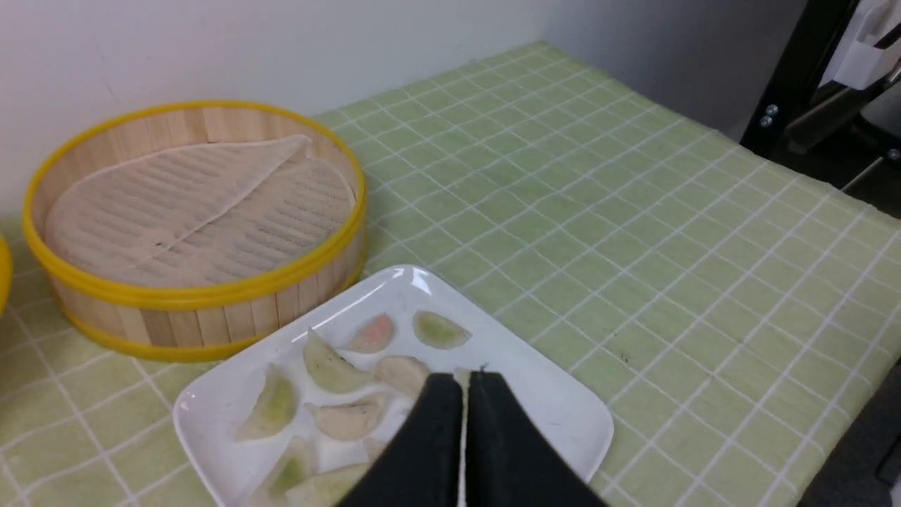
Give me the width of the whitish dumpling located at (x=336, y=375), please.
2.6 cm
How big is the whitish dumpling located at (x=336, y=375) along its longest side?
4.8 cm
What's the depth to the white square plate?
46.9 cm
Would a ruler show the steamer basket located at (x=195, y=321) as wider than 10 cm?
yes
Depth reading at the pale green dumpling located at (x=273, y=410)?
42.7 cm
